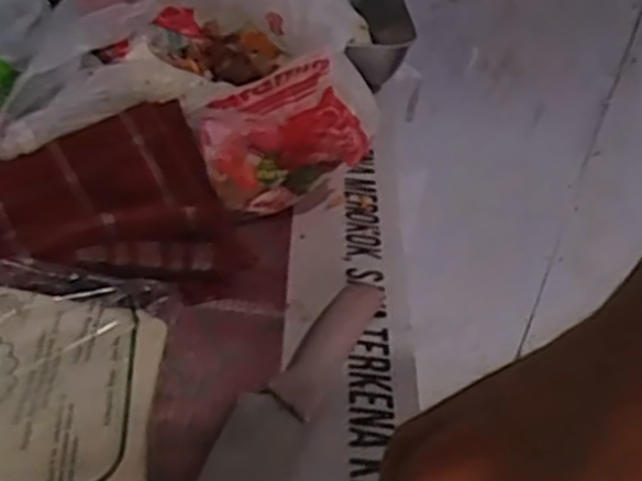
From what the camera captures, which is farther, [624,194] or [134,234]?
[624,194]

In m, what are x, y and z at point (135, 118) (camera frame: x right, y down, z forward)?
(-0.098, -0.065, 0.446)

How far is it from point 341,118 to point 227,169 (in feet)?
0.23

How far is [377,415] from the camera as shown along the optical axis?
0.39 metres

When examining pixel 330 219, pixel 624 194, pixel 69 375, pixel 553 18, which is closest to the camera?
pixel 69 375

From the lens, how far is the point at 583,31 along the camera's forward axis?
907 mm

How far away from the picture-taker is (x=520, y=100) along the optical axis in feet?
3.13

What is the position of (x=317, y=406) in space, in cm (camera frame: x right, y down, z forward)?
(-0.2, 7.3, 37.3)

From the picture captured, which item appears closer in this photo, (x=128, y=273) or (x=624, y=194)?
(x=128, y=273)

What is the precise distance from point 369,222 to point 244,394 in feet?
0.56

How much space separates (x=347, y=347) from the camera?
1.382ft

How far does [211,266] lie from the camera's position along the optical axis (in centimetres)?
41.7

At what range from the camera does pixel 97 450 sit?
1.022 ft

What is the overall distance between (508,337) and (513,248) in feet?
0.49

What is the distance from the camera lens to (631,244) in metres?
1.08

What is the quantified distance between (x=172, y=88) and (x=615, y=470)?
37.3 cm

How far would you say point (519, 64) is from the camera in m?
0.93

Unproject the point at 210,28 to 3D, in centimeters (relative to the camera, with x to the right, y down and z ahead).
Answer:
(-7.5, -14.5, 57.6)

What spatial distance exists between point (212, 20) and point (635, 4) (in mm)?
527

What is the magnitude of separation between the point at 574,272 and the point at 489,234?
134 mm

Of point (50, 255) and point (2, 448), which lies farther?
point (50, 255)

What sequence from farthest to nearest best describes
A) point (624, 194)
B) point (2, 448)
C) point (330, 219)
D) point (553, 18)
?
point (624, 194)
point (553, 18)
point (330, 219)
point (2, 448)

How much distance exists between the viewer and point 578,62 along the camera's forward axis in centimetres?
92.9
